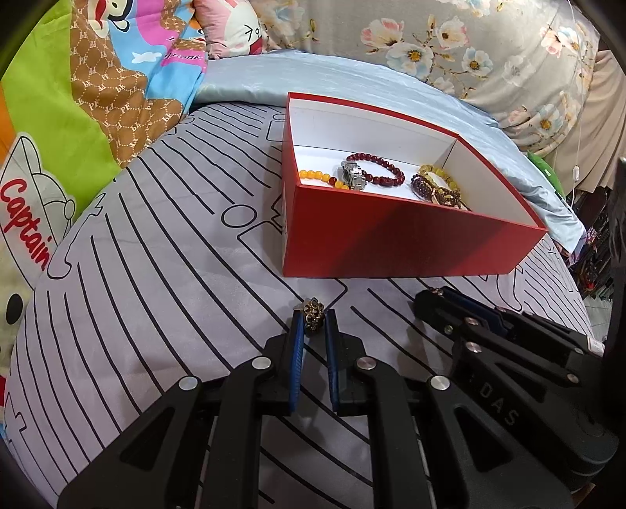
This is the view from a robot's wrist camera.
Give the 3D distance separating point (188, 366) and point (409, 78). Round it. Tell me briefly.
Approximately 125 cm.
Is point (242, 148) more in the foreground than point (409, 78)? (Y/N)
Y
Which is further off, point (471, 263) or point (171, 344)? Tell me briefly.
Point (471, 263) sits farther back.
the depth at point (188, 366)? Round it. Tell me briefly.
Close to 10 cm.
Give the depth of point (448, 97) relative to the camera. Round it. Tell me briefly.
It's about 79 cm away.
In this picture, how far from the camera is point (136, 145)? Round it. Tell me briefly.
It's about 26 cm away.
